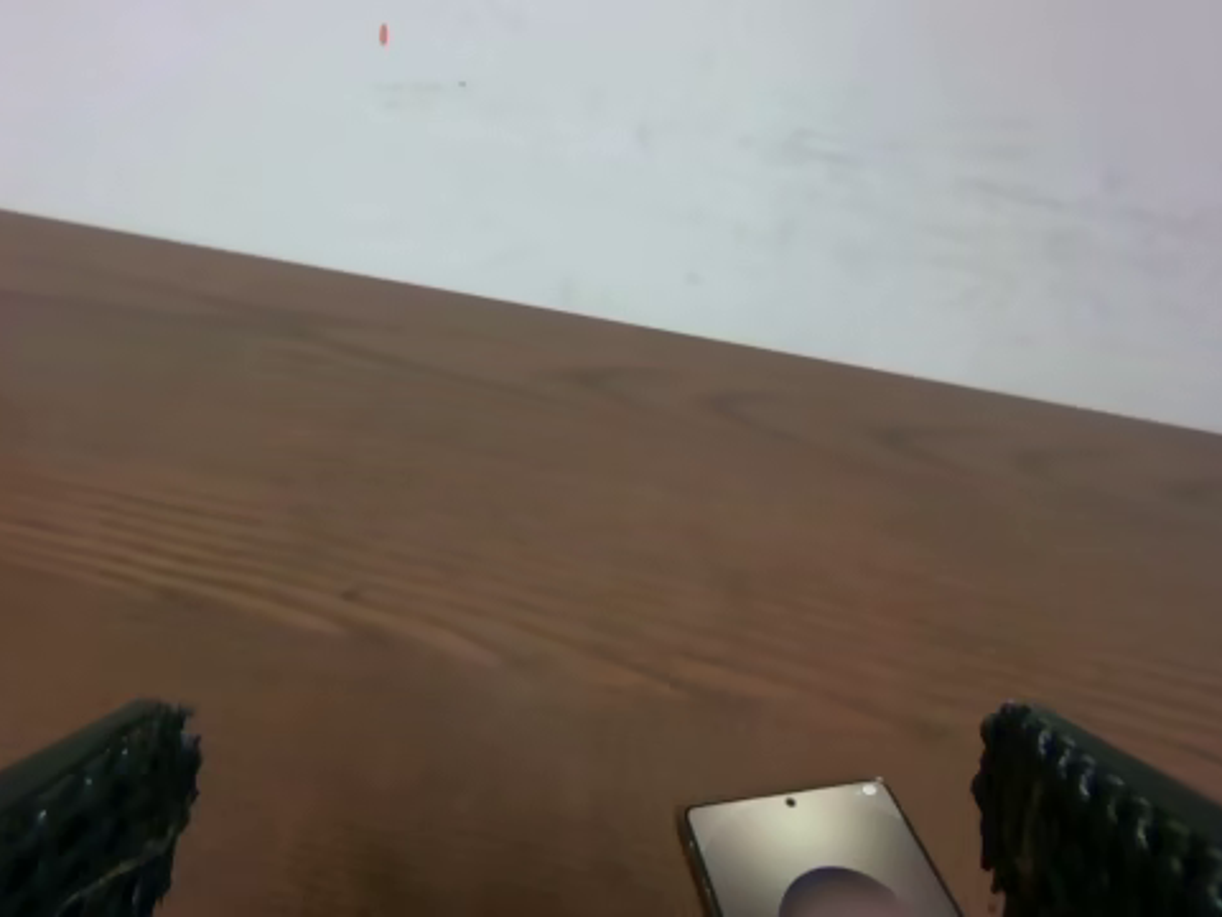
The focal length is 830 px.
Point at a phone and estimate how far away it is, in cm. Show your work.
Position in the image: (810, 852)
Endpoints: (686, 848), (920, 848)
Size in the image = 920 - 686 = 234 px
Physical size: about 7.8 cm
Distance from the camera = focal length * physical size / size in the image = 830 * 7.8 / 234 = 27.7 cm
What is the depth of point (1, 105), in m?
0.58
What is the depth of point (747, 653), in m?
0.35
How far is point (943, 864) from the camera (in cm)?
27.6
